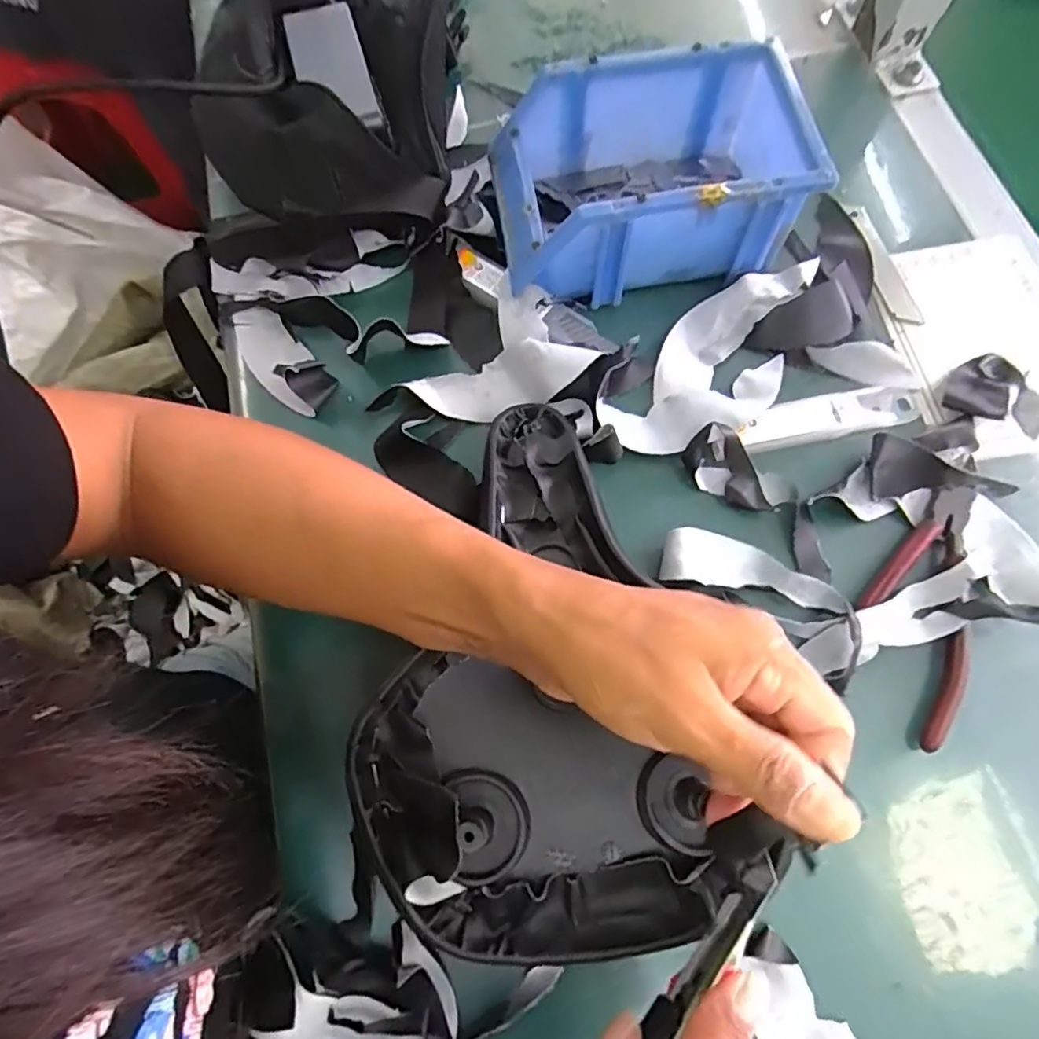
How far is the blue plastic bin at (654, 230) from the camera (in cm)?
36.3
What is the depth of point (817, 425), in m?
0.341
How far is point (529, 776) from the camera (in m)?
0.239
